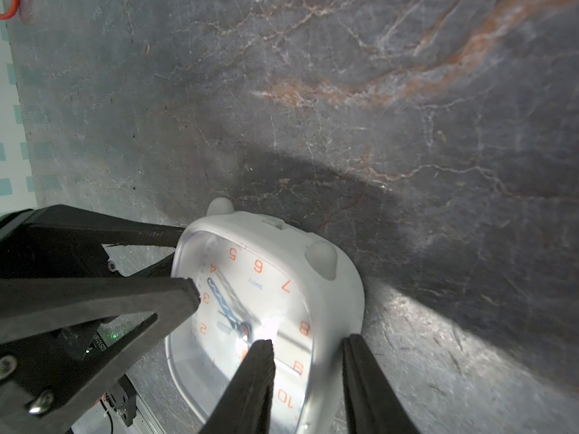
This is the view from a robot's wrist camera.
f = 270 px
**Let me know the depth of the spot at pixel (404, 118). [mm]**
About 94 millimeters.

**distance from camera to the spot at pixel (488, 402) in mm?**
That's 96 millimeters.

**camera to the spot at pixel (424, 237) distance pls
[mm]**
Looks like 98 millimeters.

**So which is further, the spot at pixel (536, 214) or the spot at pixel (143, 110)?**
That's the spot at pixel (143, 110).

**What's the distance from my viewpoint to the spot at pixel (472, 284) in mm?**
Its depth is about 91 millimeters.

**depth from camera for the spot at pixel (497, 75)
[mm]**
Roughly 75 millimeters.

**Calculate the distance from the spot at pixel (424, 237) to the spot at pixel (488, 402). [mm]**
It comes to 62 millimeters.

